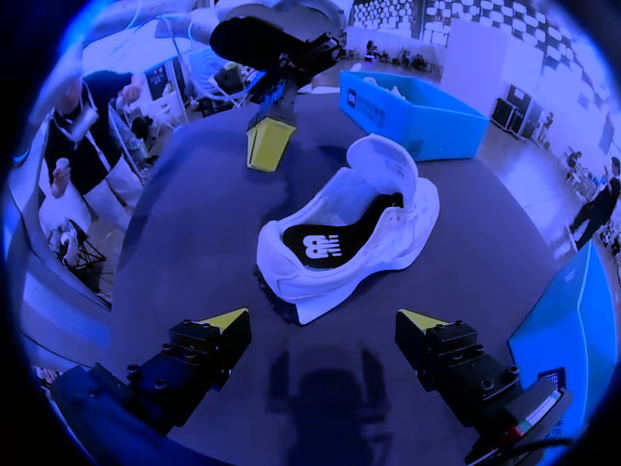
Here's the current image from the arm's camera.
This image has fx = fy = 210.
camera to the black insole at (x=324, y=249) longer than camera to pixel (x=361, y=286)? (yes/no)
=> no
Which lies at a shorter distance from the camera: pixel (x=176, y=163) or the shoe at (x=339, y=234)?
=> shoe at (x=339, y=234)
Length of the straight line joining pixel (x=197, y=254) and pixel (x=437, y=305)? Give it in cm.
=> 36.1
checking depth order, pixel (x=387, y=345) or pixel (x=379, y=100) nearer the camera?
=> pixel (x=387, y=345)
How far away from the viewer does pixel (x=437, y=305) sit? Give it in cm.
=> 23.4
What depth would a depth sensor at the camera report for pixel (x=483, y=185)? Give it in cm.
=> 38.2
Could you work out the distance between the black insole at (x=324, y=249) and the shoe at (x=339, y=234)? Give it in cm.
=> 3.0
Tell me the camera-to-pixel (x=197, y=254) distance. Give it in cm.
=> 27.8
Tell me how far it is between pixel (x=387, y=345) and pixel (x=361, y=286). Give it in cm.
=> 8.2
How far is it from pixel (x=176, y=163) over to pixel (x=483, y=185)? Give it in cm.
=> 82.7
